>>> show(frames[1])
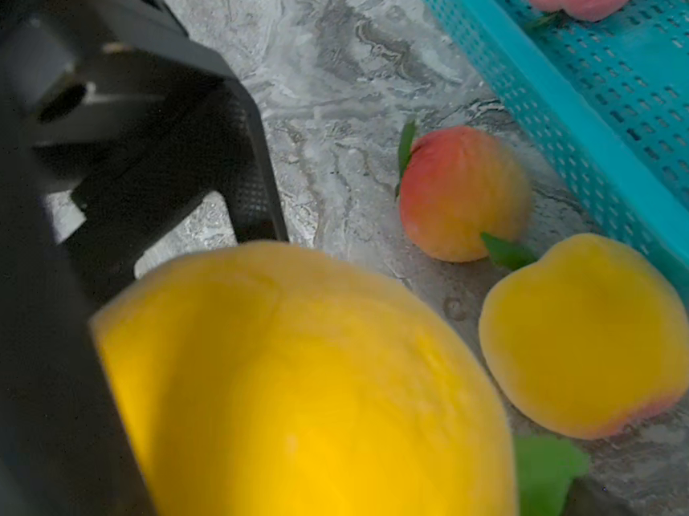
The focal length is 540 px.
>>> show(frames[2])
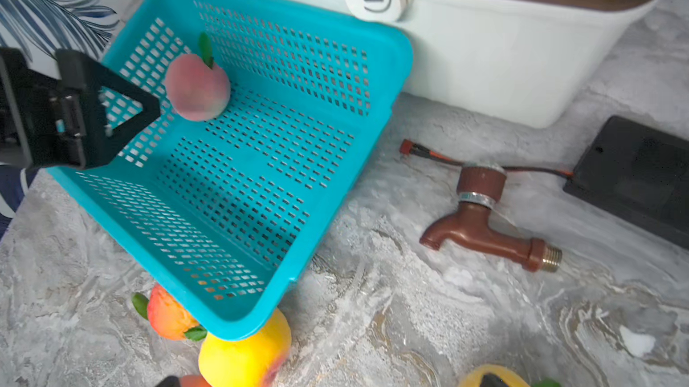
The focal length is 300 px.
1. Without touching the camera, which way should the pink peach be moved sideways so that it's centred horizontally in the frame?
Right.
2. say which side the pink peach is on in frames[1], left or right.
Right.
